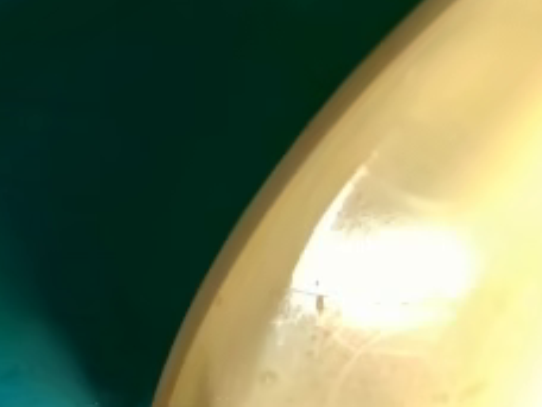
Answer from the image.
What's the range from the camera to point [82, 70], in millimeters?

Roughly 76 mm.

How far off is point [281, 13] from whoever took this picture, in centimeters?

Roughly 7.5 cm.

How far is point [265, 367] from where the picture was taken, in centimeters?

Roughly 9.4 cm.

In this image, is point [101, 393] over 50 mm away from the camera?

Yep.

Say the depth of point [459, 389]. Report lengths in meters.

Roughly 0.100 m.

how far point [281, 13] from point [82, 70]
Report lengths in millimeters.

Roughly 21 mm.

